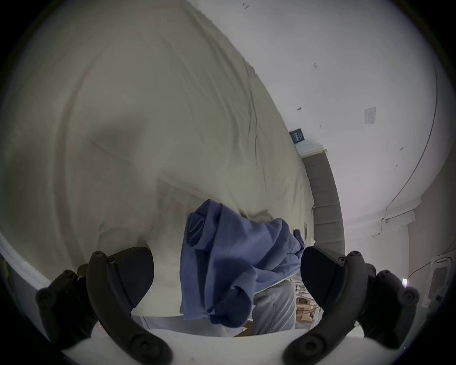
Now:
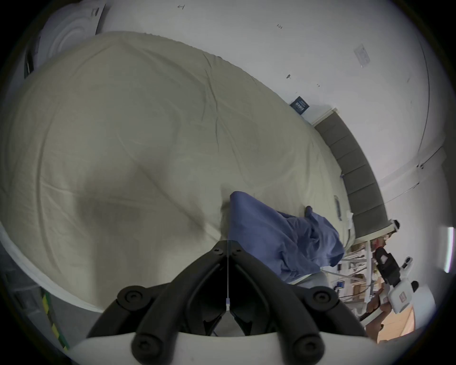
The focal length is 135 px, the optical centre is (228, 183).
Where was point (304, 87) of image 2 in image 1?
[308, 123]
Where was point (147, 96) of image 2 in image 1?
[215, 87]
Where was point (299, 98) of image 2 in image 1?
[299, 129]
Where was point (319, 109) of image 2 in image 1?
[311, 145]
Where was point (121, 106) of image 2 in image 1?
[195, 84]
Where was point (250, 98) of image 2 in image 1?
[271, 121]
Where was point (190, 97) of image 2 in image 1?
[242, 106]
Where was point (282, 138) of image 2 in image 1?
[285, 165]
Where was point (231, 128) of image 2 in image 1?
[263, 148]
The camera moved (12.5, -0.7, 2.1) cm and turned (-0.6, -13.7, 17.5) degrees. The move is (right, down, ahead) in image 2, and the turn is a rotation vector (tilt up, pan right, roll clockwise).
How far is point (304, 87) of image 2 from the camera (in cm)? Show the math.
Match in image 1: (308, 123)
Lens distortion: too large to triangulate
Depth by eye ≈ 87.1 cm
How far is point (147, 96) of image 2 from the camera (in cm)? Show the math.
Match in image 1: (215, 87)
Lens distortion: too large to triangulate
Depth by eye ≈ 18.8 cm
